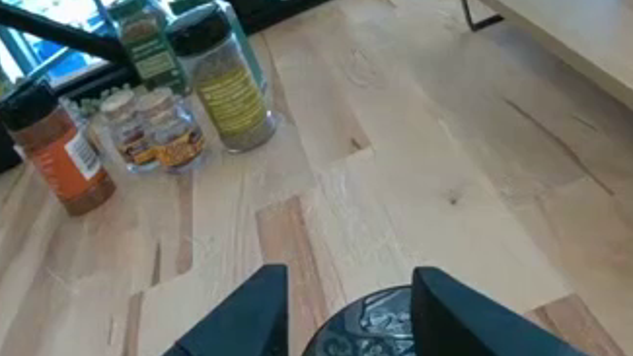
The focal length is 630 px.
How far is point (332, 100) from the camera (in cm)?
50.0
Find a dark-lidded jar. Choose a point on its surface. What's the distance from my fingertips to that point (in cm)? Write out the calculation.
Where the fingertips would meet: pixel (355, 293), depth ~ 10.9 cm
Dark-lidded jar: pixel (55, 144), depth ~ 47.2 cm
Ahead = object depth - fingertip depth = 47.2 - 10.9 = 36.3 cm
Right of the fingertips ~ -19.0 cm
Down from the fingertips ~ -4.9 cm
Straight-line distance = sqrt(ahead**2 + right**2 + down**2) = sqrt(36.3**2 + (-19.0)**2 + (-4.9)**2) = 41.3 cm
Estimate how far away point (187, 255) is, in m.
0.395
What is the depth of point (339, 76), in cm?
52.8
